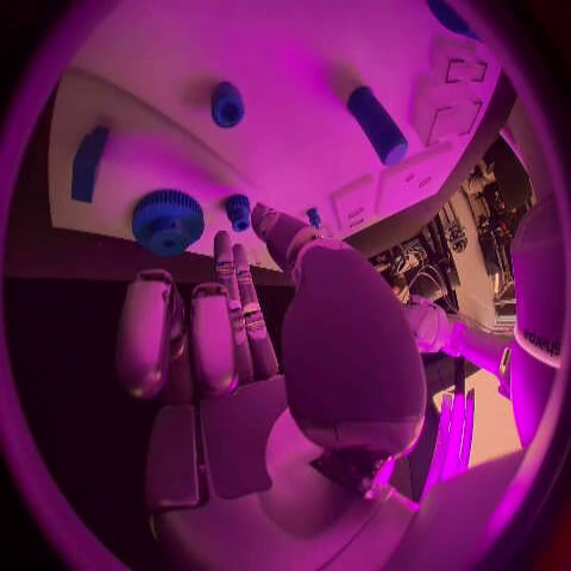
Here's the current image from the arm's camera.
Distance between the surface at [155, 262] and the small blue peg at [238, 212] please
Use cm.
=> approximately 13.9 cm
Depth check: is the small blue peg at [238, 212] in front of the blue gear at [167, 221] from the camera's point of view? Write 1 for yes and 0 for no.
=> 0
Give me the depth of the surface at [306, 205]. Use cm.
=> approximately 17.3 cm
